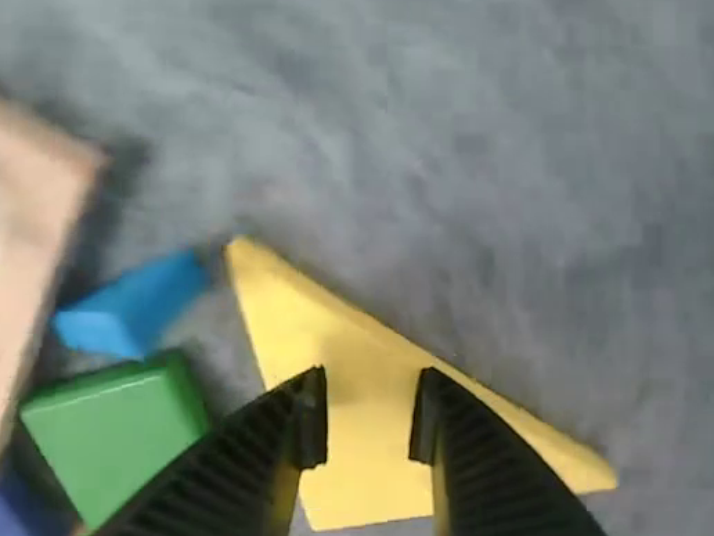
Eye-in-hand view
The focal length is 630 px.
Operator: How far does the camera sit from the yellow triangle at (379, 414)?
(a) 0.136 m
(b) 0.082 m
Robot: a
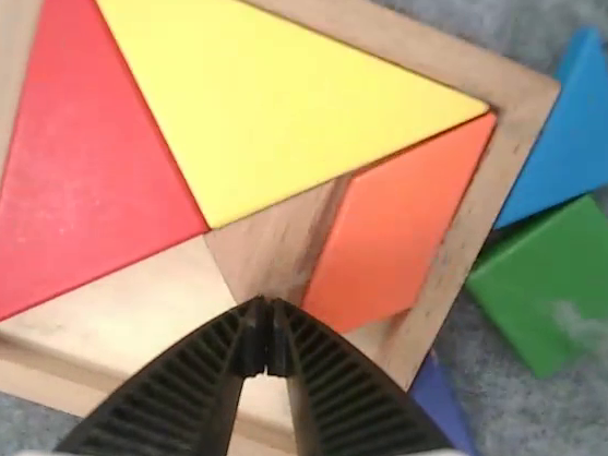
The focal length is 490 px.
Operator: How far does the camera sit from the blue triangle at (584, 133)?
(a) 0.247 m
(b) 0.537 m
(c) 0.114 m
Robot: c
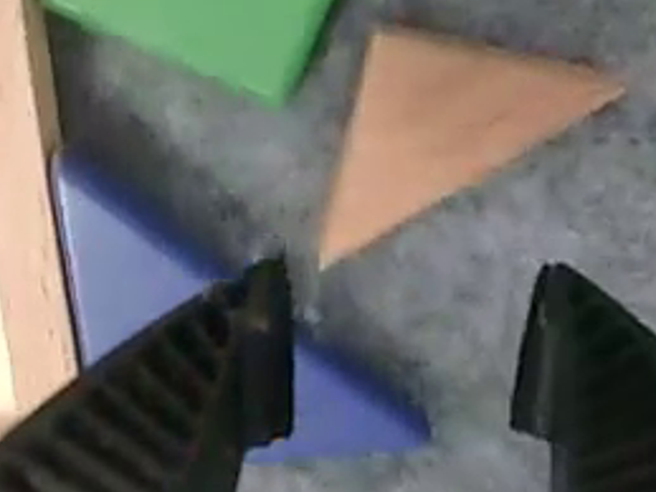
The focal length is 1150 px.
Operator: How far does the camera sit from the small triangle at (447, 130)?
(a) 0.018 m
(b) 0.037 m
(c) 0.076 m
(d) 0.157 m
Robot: d
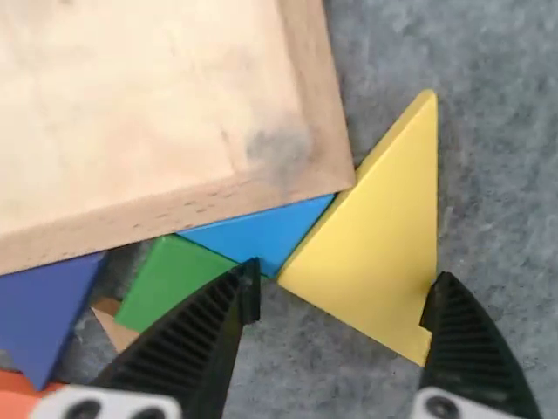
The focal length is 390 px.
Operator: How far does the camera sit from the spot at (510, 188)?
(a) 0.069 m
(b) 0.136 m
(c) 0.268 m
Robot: b
